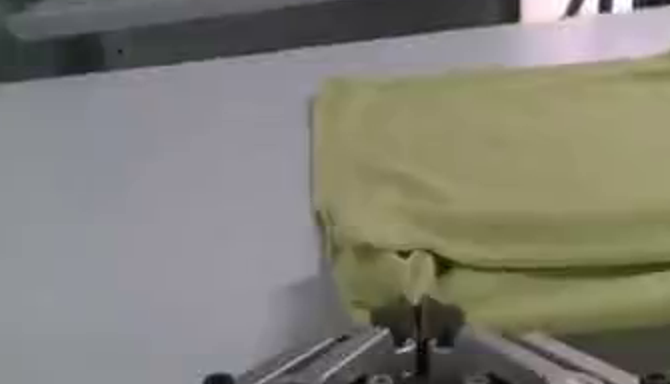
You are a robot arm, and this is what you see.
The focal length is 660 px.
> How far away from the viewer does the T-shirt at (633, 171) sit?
32.7cm
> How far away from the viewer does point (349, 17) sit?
136.9cm
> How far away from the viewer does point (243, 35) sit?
136.7cm
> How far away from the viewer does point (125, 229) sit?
34.7cm
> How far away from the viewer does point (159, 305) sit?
29.2cm
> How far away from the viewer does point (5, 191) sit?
39.7cm
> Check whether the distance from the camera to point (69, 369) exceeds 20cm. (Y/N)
Y
